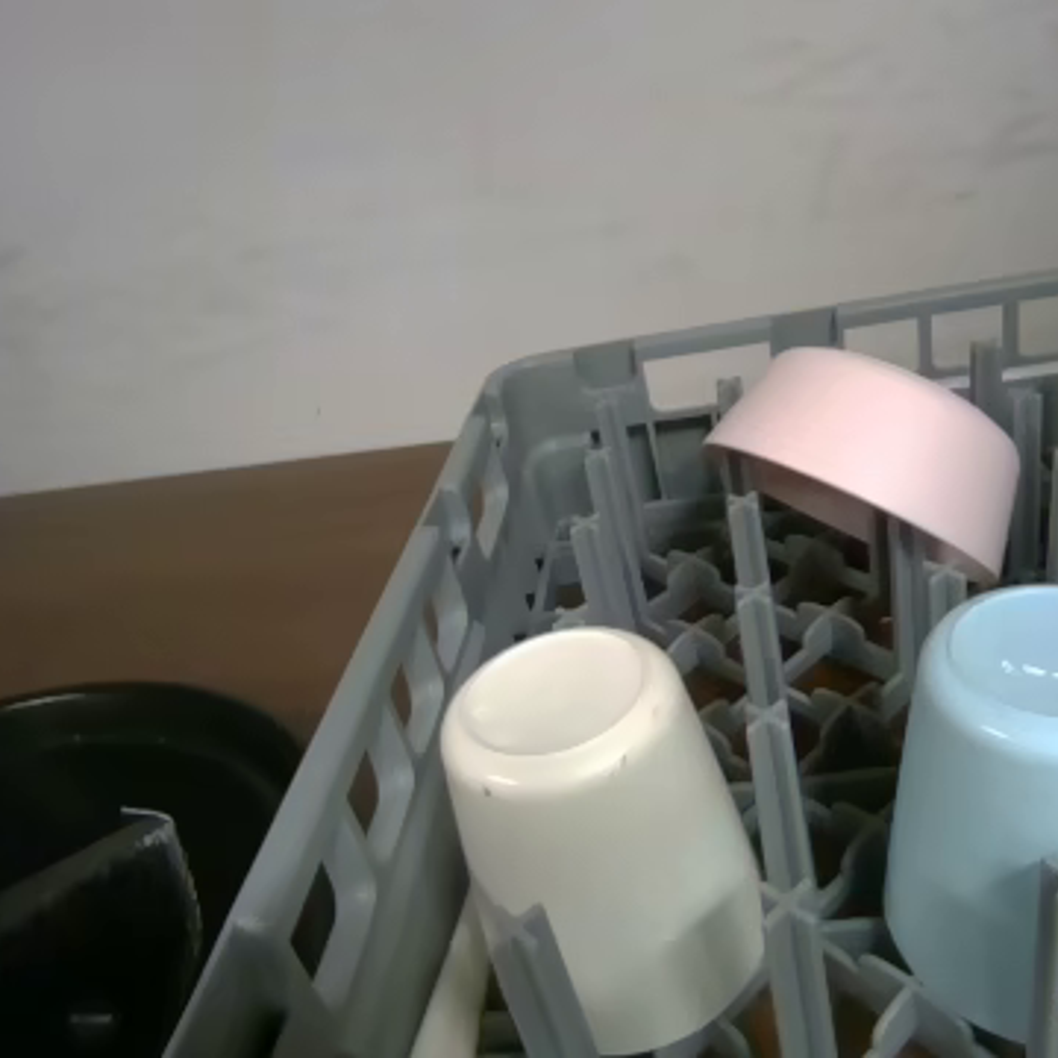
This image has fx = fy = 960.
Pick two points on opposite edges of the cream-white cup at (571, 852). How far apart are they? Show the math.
True size ≈ 6.1 cm
Edge pixels: (483, 890), (727, 788)
Size in pixels = √((727 - 483)² + (890 - 788)²) = 264 px
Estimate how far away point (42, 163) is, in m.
0.60
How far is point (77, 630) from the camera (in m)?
0.52
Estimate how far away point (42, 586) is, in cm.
57.9
